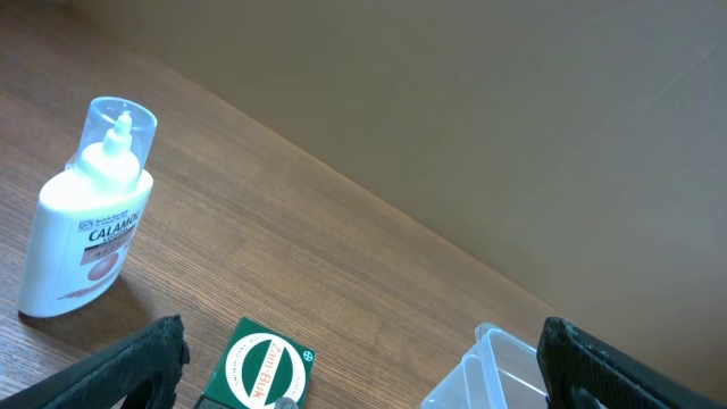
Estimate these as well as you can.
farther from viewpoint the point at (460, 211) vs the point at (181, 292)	point at (460, 211)
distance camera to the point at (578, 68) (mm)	511
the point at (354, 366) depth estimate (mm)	317
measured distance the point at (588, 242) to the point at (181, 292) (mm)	620
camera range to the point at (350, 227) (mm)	500
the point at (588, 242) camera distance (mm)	619
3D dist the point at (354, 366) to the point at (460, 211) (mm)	376
